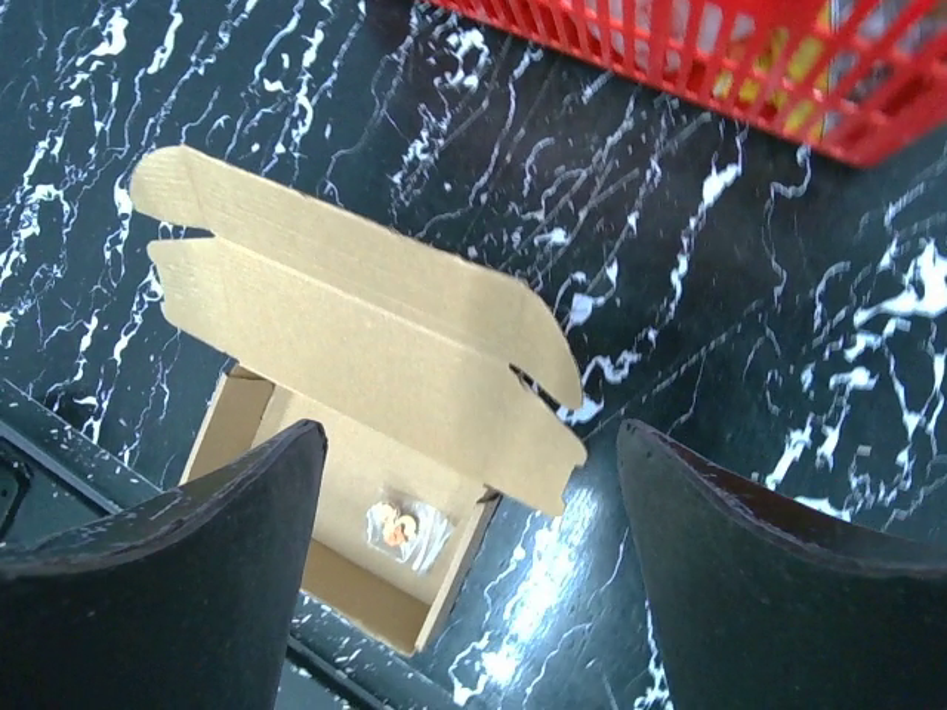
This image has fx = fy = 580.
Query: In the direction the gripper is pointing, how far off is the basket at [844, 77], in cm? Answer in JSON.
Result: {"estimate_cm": 17.5}
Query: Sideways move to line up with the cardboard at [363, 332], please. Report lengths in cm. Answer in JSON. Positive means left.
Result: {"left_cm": 5.5}
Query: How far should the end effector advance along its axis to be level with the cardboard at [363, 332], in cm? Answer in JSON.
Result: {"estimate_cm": 11.5}
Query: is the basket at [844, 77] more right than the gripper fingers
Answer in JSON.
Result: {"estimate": true}
